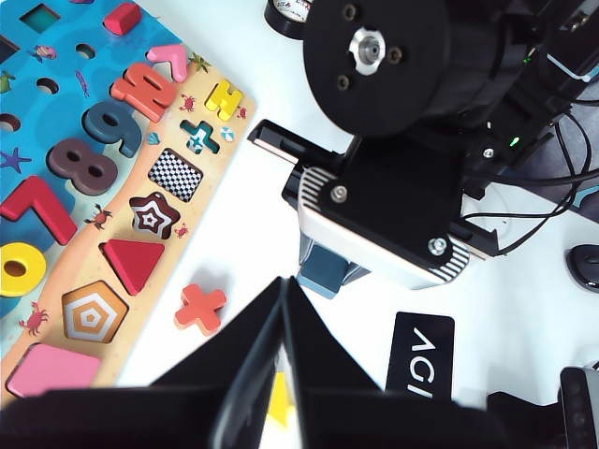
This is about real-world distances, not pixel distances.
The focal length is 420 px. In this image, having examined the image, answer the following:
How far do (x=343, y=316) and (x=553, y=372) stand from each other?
0.706 ft

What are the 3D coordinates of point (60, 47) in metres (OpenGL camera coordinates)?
(-0.155, 0.112, -0.268)

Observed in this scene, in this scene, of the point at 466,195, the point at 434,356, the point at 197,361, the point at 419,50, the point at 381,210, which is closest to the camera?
the point at 197,361

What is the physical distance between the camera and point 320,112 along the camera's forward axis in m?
0.393

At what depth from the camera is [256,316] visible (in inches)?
3.55

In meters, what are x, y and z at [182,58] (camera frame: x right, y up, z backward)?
(-0.092, 0.123, -0.314)

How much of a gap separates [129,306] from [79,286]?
2.8cm

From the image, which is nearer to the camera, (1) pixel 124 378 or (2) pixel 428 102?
(2) pixel 428 102

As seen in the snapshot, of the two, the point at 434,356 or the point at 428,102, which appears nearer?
the point at 428,102

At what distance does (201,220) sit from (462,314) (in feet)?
0.782

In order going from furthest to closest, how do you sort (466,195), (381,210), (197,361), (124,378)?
1. (466,195)
2. (124,378)
3. (381,210)
4. (197,361)

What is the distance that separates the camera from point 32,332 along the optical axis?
0.675 feet

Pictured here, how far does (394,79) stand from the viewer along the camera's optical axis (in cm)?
12.9

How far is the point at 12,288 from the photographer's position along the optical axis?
202mm

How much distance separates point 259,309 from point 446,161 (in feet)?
0.407

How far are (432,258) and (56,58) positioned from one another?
25.6 cm

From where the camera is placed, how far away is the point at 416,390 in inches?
12.47

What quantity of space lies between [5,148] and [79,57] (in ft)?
0.267

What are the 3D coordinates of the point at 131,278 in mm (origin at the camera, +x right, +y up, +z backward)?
(-99, -30, -239)

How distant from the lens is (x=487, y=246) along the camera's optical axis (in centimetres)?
17.6

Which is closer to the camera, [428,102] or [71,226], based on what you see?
[428,102]

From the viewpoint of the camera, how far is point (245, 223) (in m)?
0.304

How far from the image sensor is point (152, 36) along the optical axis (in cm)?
31.0
